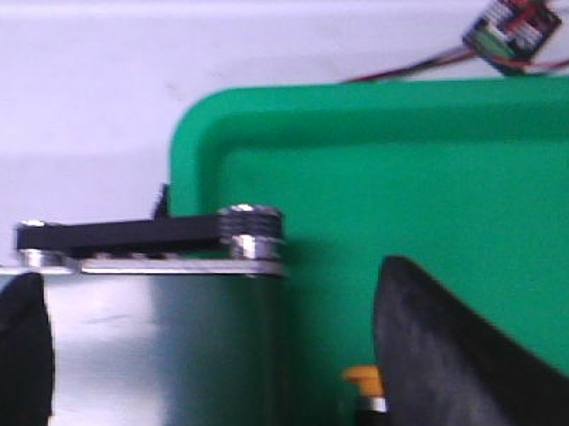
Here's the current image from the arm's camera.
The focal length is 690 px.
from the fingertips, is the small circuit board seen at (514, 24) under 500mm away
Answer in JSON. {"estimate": true}
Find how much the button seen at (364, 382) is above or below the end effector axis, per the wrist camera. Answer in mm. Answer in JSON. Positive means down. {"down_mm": 136}
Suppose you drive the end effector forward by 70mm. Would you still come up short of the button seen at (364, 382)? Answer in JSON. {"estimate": true}
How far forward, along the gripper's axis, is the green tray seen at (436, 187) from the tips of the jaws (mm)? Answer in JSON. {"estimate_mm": 222}
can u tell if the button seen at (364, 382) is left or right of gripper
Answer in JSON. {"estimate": "right"}
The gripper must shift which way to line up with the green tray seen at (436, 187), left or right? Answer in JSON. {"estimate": "right"}
